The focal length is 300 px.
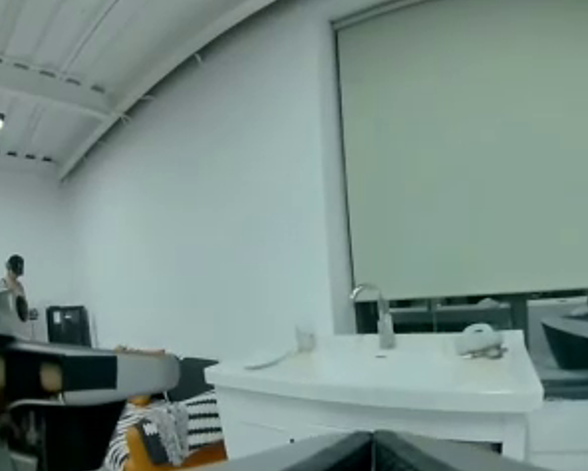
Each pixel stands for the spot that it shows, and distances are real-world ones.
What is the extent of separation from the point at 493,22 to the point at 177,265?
2264 millimetres

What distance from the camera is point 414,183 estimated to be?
1.29 metres

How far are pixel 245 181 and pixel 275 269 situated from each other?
516 millimetres

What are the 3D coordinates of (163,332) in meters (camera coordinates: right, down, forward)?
(-0.944, 0.658, 2.075)

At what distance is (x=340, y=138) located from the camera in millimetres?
1543

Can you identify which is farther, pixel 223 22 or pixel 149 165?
pixel 149 165

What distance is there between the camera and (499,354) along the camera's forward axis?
75.5 centimetres

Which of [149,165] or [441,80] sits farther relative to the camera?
[149,165]

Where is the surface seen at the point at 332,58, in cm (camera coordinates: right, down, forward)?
(17.5, -100.0, 159.8)

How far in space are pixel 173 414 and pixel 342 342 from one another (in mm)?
795

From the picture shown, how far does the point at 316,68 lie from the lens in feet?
4.82

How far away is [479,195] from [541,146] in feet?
1.14

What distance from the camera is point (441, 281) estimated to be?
3.832 feet

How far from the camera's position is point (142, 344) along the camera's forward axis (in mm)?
2277

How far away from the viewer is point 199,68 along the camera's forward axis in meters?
2.11

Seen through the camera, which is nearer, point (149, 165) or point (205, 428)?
point (205, 428)

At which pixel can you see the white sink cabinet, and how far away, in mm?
(376, 400), 622 mm

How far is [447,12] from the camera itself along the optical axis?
1.26m
